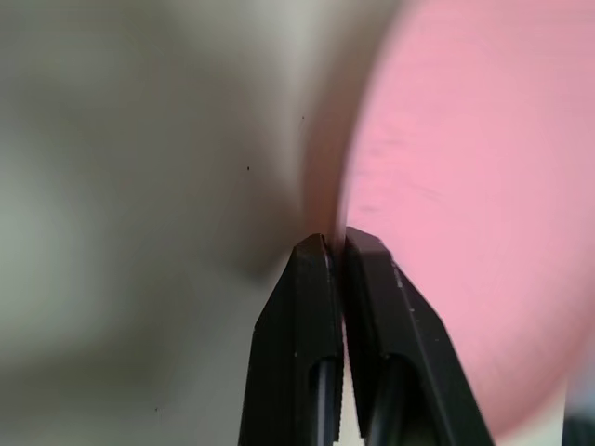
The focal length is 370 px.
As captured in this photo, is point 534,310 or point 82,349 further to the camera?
point 534,310

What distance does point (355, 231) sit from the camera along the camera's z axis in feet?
0.295

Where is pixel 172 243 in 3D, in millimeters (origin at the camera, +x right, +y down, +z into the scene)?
(-29, 5, 88)

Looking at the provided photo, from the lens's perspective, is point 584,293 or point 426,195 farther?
point 584,293

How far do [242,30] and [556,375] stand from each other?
184mm

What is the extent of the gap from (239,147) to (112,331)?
54mm

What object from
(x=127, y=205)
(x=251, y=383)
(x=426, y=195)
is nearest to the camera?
(x=251, y=383)

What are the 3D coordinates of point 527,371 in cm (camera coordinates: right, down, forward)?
(9.9, 6.3, 15.3)

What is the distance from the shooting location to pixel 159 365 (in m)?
0.082

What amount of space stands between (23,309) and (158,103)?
0.052 meters

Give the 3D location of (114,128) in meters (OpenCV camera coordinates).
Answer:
(-0.040, -0.021, 0.081)

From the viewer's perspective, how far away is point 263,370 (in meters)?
0.060

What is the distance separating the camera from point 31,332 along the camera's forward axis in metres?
0.070

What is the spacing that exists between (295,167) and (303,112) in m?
0.016

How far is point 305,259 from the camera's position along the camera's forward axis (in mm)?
76

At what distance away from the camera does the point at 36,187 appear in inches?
2.82

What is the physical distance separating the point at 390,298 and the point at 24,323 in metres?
0.070

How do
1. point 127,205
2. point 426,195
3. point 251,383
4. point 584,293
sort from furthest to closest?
point 584,293
point 426,195
point 127,205
point 251,383

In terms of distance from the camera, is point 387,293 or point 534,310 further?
point 534,310

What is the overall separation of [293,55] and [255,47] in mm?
12

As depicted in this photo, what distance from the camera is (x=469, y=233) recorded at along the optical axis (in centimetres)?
13.2

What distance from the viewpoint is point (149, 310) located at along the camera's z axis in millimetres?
83

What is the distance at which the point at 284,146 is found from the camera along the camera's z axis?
0.351 ft
